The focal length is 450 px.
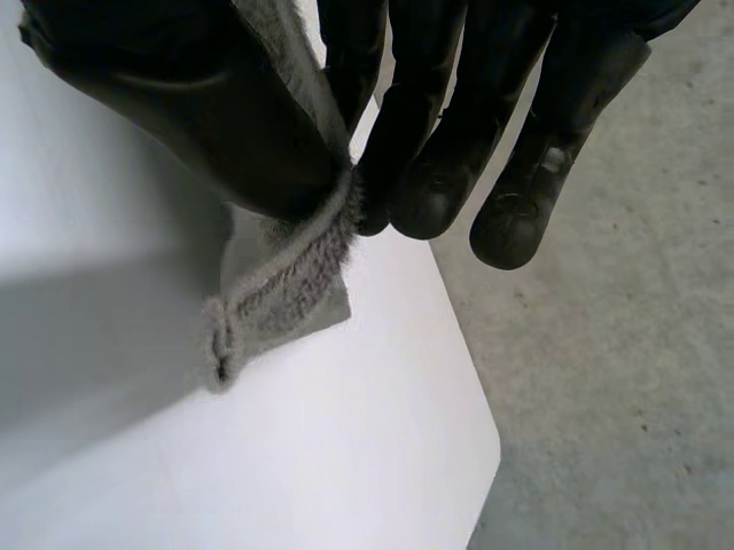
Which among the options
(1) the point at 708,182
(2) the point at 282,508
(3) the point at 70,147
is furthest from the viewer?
(1) the point at 708,182

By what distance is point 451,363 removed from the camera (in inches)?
26.14

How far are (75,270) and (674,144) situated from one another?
2.155ft

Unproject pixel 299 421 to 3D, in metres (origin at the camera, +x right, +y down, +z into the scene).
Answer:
(-0.051, 0.122, 0.367)

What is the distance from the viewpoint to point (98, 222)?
0.273 m

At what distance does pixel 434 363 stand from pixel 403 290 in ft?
0.359

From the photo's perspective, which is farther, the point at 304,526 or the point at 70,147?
the point at 304,526

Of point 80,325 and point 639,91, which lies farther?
point 639,91

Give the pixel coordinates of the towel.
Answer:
(288, 288)

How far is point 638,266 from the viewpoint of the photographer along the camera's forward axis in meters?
0.607

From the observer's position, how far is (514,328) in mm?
702

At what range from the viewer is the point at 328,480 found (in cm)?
37.4

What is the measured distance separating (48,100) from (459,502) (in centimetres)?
57.3

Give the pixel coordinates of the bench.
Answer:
[288,460]

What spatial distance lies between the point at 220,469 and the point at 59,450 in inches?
3.90

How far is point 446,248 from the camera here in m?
0.732

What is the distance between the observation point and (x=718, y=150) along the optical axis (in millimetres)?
545

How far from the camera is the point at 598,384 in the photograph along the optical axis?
0.657 metres

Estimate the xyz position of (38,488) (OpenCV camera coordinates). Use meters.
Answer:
(-0.157, 0.106, 0.217)
